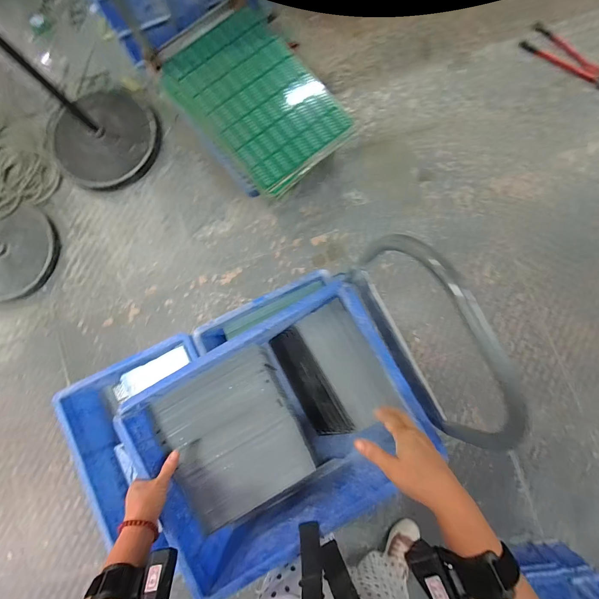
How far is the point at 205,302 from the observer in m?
1.168

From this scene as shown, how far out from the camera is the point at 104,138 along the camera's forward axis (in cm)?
124.0

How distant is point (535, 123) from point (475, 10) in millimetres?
524

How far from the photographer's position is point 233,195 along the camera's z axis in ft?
3.991

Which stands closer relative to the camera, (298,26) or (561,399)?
(561,399)

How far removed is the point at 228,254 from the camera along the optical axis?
118.5cm

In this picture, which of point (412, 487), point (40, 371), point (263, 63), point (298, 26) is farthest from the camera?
point (298, 26)

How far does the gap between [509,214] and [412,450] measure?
46.02 inches

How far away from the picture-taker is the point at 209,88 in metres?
1.073

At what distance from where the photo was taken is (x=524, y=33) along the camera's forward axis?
1196 mm

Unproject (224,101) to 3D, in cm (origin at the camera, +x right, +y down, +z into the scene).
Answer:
(-26.8, -71.1, 106.3)

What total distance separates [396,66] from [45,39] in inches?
63.34

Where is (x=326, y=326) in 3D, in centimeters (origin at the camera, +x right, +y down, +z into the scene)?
(5.1, 5.2, 55.6)

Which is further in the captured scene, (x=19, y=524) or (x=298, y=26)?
(x=298, y=26)

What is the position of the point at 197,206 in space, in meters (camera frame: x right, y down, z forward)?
(-0.423, -0.383, 1.220)

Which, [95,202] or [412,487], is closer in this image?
[412,487]

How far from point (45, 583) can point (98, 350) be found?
2.760ft

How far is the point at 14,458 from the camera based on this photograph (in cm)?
111.7

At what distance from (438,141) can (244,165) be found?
32.44 inches

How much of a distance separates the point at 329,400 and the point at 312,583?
264mm

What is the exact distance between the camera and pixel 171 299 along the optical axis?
118.4 centimetres

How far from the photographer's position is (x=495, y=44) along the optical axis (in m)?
1.236

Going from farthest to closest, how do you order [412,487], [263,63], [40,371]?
[40,371] → [263,63] → [412,487]
